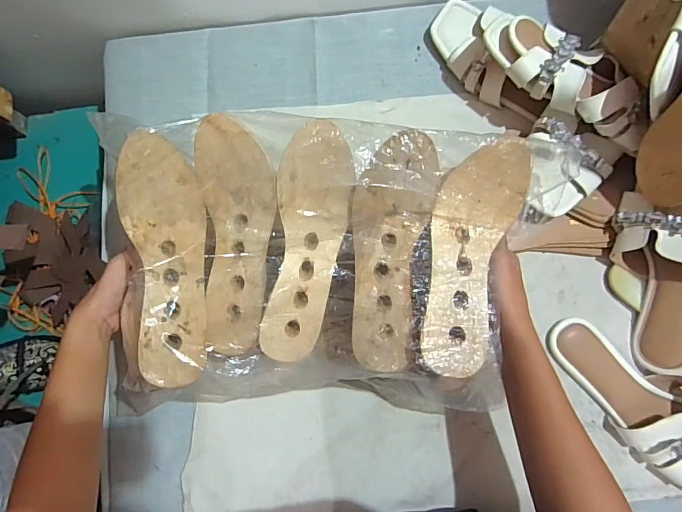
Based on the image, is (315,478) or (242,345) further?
(315,478)

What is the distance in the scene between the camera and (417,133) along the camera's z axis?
0.382 metres

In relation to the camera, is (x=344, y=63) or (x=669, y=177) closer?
(x=669, y=177)

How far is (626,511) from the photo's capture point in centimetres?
33.7

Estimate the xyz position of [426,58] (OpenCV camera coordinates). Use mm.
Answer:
(111, -261, 555)

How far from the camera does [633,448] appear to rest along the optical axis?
0.482 metres

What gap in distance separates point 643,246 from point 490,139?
9.25 inches

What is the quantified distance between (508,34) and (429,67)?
0.110 metres

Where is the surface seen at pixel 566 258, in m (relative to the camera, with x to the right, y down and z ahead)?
(0.271, 0.003, 0.520)

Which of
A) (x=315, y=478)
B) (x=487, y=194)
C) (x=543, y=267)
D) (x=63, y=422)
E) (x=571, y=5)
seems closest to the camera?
(x=63, y=422)

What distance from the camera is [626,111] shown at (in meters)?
0.479

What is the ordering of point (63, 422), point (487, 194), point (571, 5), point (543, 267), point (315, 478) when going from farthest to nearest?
1. point (571, 5)
2. point (543, 267)
3. point (315, 478)
4. point (487, 194)
5. point (63, 422)

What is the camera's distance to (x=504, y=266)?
421 mm

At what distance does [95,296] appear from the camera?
403 millimetres

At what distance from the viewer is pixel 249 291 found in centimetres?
40.0

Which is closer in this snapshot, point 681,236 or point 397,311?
point 397,311

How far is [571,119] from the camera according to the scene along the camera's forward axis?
0.507 meters

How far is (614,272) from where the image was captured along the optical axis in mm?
513

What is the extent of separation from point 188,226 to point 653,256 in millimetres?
509

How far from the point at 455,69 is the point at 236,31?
0.297 meters

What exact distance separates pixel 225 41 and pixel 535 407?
22.23 inches

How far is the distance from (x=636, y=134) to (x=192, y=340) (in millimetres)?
519

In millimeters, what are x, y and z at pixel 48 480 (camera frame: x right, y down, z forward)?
(-234, 179, 317)
